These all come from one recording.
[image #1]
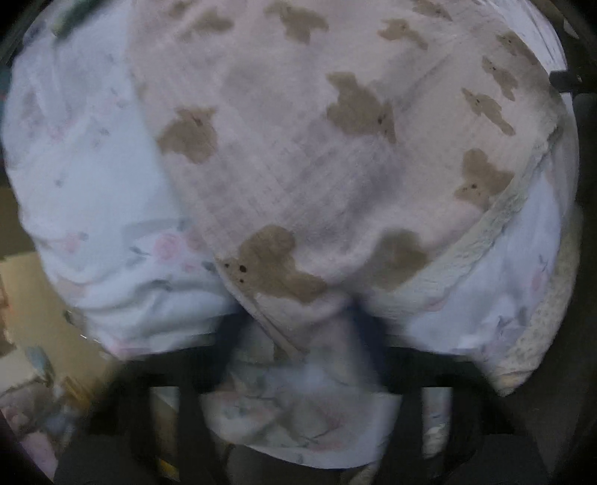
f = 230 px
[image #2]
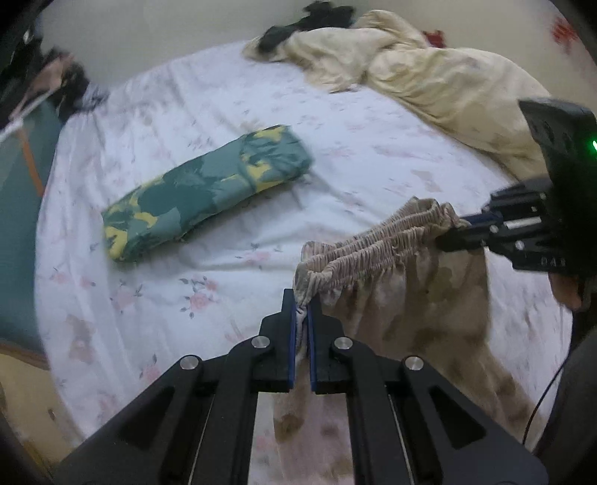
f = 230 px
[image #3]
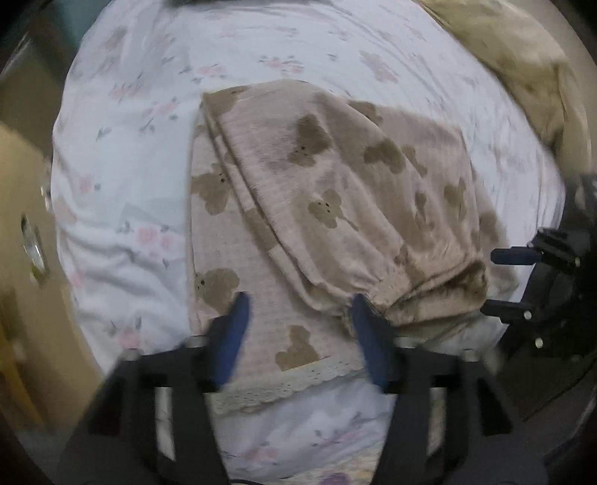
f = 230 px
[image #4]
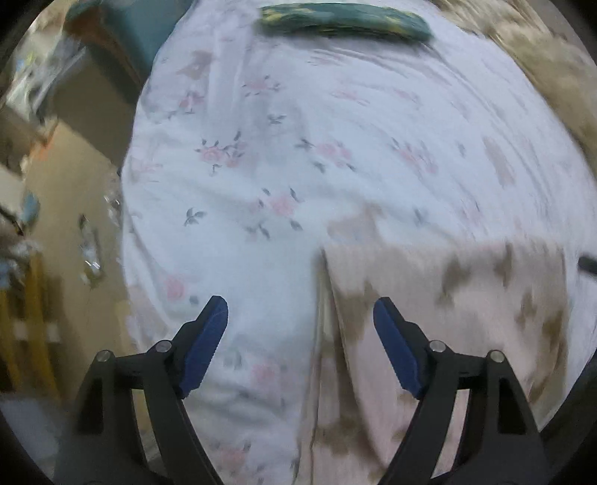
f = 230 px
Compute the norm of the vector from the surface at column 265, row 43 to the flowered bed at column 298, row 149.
Roughly 23.9 cm

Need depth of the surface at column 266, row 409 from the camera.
Roughly 14.8 cm

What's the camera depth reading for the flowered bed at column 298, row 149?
Roughly 22.0 cm

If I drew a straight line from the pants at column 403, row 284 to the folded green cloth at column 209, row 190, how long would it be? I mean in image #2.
Roughly 23.5 cm

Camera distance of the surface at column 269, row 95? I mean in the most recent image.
Roughly 24.2 cm

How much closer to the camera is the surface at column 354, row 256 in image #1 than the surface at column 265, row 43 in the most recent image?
15.2 cm

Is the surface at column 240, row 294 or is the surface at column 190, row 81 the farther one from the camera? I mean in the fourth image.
The surface at column 190, row 81

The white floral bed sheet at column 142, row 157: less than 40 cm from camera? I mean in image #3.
Yes

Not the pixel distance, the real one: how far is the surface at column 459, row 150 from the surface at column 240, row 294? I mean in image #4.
Roughly 30.0 cm

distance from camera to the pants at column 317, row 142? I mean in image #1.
Roughly 11.0 cm

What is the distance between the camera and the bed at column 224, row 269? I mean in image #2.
Roughly 26.2 cm

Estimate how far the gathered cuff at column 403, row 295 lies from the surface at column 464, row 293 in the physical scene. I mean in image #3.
Roughly 8.7 cm

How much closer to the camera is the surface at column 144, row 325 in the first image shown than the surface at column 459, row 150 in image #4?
10.7 cm

